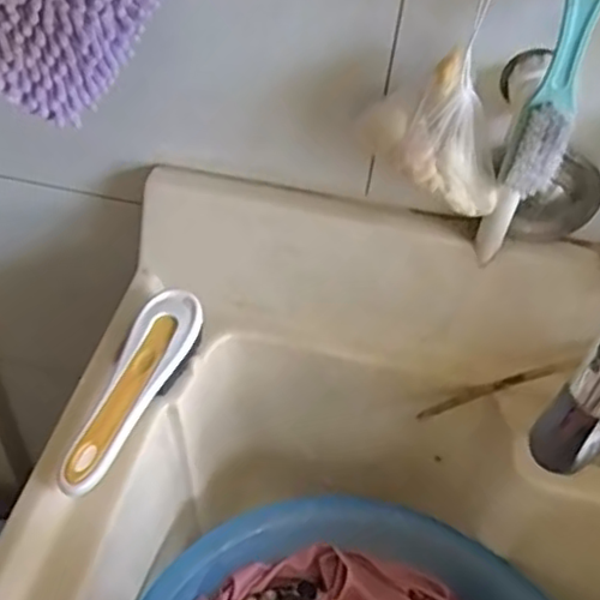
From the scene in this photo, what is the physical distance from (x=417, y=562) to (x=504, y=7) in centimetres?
44.0

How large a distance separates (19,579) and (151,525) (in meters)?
0.14

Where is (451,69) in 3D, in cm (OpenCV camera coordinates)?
(9.6, -14.6, 48.7)

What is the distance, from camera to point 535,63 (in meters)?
0.51

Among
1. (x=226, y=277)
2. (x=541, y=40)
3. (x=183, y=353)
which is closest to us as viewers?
(x=541, y=40)

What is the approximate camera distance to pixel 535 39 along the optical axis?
1.705 ft

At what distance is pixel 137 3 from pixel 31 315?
506mm

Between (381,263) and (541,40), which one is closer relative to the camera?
(541,40)

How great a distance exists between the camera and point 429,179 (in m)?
0.51

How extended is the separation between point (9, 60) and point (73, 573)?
337 mm

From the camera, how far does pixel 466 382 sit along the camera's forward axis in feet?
2.03

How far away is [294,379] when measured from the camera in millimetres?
663

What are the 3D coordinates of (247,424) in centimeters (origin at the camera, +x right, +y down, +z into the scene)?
(-5.0, 11.8, 69.2)

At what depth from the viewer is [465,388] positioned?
2.026 feet

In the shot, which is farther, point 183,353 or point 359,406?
point 359,406

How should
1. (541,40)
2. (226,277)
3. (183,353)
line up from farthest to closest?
(226,277) > (183,353) > (541,40)

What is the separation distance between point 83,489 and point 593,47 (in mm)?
442

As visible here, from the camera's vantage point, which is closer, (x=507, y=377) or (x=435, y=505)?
(x=507, y=377)

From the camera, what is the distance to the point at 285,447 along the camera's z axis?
70.7cm

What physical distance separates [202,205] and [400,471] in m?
0.31

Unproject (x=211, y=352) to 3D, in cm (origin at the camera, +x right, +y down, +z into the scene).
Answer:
(-7.6, 4.5, 61.9)

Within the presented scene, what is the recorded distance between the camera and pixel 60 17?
46.7cm

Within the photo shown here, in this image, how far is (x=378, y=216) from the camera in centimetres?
62.2
